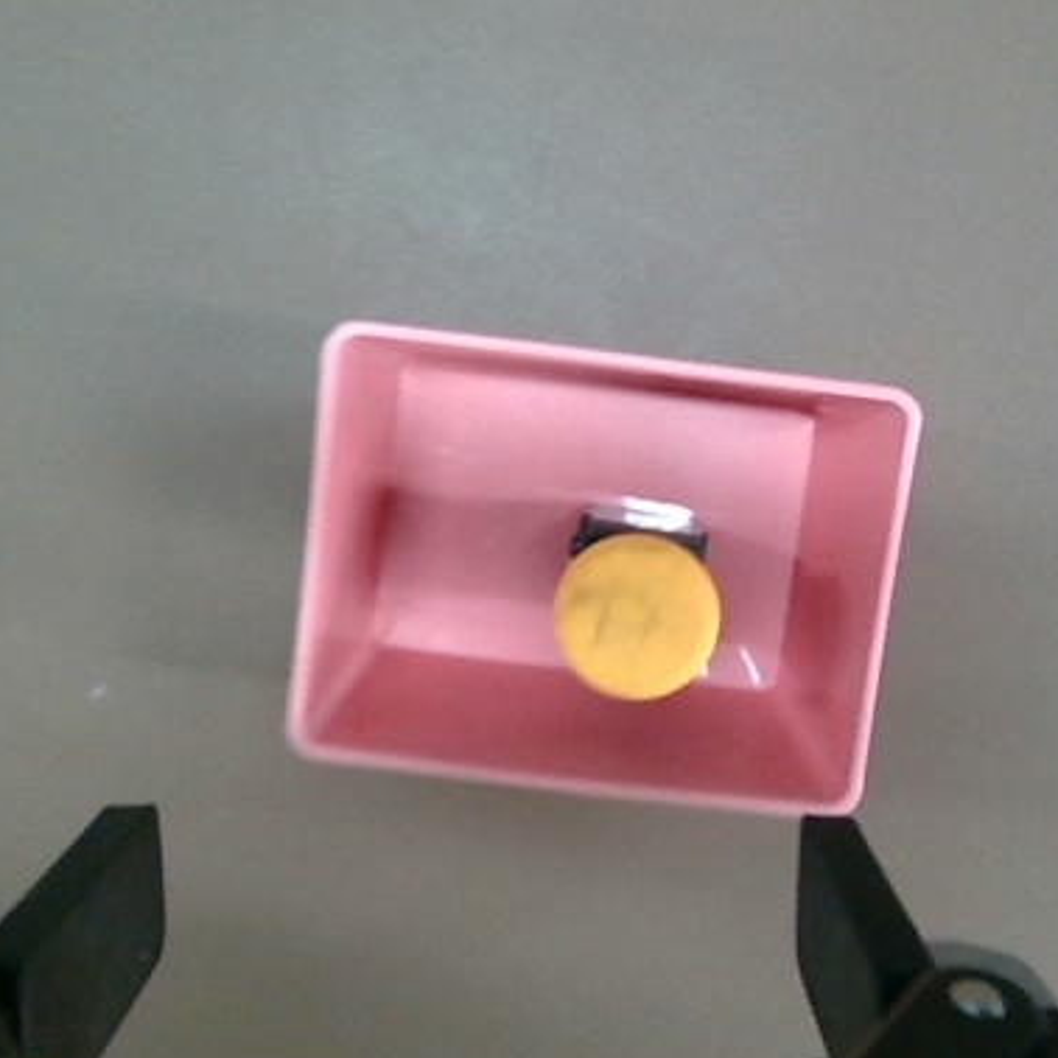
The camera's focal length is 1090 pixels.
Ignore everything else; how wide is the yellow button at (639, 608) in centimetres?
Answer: 3.8
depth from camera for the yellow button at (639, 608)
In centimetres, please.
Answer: 25.1
